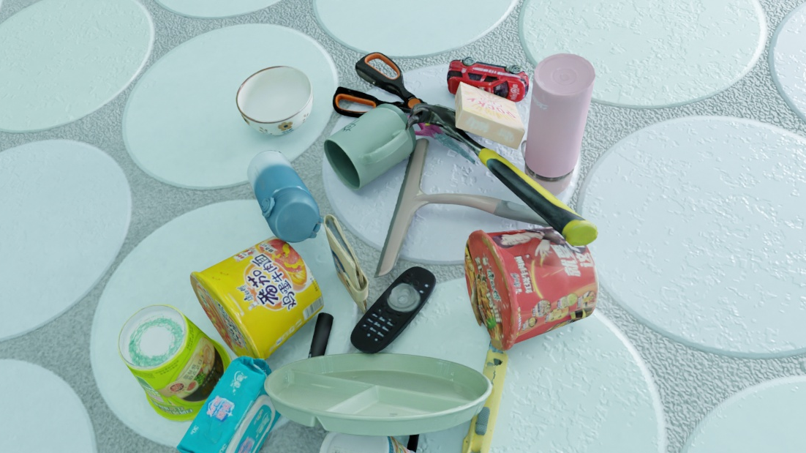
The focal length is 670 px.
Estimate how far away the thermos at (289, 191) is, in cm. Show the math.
Opposite edges: (259, 153), (307, 239)
True size parallel to the image plane ≈ 12.4 cm
Size in the image = sqrt((307 - 259)^2 + (239 - 153)^2) = 98 px
Depth = focal length * true size / size in the image = 670 * 12.4 / 98 = 84.8 cm
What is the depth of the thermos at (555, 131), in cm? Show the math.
Opposite edges: (568, 53), (543, 186)
True size parallel to the image plane ≈ 16.5 cm
Size in the image = sqrt((568 - 543)^2 + (186 - 53)^2) = 135 px
Depth = focal length * true size / size in the image = 670 * 16.5 / 135 = 81.9 cm
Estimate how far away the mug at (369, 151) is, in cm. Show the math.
Opposite edges: (330, 166), (407, 116)
True size parallel to the image plane ≈ 12.4 cm
Size in the image = sqrt((407 - 330)^2 + (166 - 116)^2) = 92 px
Depth = focal length * true size / size in the image = 670 * 12.4 / 92 = 90.3 cm
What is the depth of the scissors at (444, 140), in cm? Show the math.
Opposite edges: (411, 126), (471, 154)
True size parallel to the image plane ≈ 9.1 cm
Size in the image = sqrt((471 - 411)^2 + (154 - 126)^2) = 66 px
Depth = focal length * true size / size in the image = 670 * 9.1 / 66 = 92.4 cm
